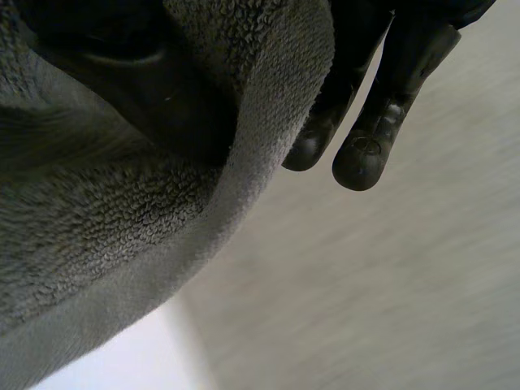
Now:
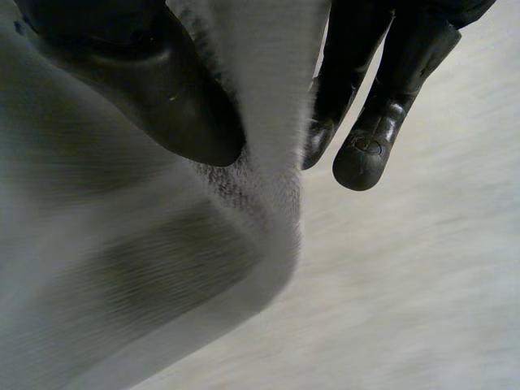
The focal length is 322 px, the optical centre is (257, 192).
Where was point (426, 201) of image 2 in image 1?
out of view
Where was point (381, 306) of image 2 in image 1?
out of view
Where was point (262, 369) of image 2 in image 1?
[414, 307]
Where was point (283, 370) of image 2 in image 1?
[437, 312]
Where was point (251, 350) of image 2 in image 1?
[403, 289]
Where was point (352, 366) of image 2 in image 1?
out of view
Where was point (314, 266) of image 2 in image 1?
[479, 209]
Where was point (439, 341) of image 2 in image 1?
out of view
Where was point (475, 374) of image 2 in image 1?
out of view
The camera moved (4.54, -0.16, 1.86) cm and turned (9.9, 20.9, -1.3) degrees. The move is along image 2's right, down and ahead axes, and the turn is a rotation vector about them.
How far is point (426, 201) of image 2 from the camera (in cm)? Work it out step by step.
Match in image 1: out of view, so can't triangulate
Estimated depth: about 54.0 cm
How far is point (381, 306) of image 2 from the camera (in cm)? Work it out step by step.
Match in image 1: out of view, so can't triangulate
Estimated depth: about 52.3 cm
